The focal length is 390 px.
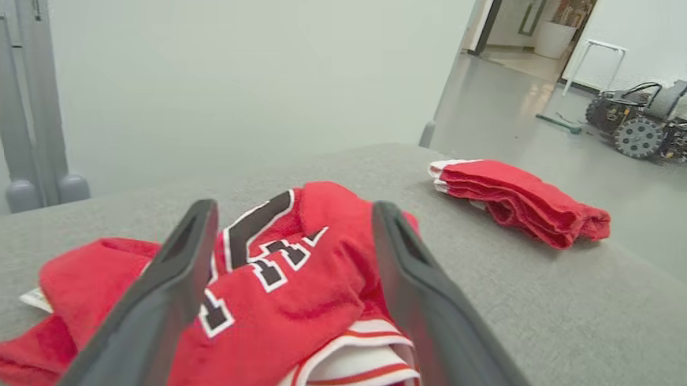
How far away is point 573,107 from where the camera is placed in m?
3.091

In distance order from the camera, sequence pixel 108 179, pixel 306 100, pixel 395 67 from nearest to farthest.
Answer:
pixel 108 179
pixel 306 100
pixel 395 67

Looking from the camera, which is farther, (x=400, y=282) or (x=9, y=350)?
(x=9, y=350)

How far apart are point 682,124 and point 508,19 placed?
8.358ft

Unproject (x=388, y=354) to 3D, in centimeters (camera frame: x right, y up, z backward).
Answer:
(2.1, -7.6, -18.5)

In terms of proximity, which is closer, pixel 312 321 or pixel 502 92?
pixel 312 321

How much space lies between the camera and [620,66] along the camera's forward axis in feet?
10.688

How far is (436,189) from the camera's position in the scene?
0.484 meters

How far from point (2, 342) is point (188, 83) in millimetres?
529

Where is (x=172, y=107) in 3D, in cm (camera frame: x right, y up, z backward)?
(-28.9, 14.6, -61.6)

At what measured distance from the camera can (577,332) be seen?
328 mm

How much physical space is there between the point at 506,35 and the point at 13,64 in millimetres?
4842

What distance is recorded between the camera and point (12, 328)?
0.189 meters

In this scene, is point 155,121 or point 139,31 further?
point 155,121

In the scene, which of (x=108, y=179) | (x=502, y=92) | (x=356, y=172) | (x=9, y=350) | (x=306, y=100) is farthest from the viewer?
(x=502, y=92)

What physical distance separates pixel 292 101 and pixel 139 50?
1.076ft

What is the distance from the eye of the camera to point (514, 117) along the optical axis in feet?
8.488

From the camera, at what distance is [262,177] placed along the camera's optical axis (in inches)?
16.58

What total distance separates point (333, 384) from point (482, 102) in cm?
282.1

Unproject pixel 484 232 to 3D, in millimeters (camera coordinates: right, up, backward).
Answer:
(143, -41, -422)

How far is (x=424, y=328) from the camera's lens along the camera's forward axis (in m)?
0.077

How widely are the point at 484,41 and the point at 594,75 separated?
4.014 feet

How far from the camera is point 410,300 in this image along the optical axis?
8.3 centimetres
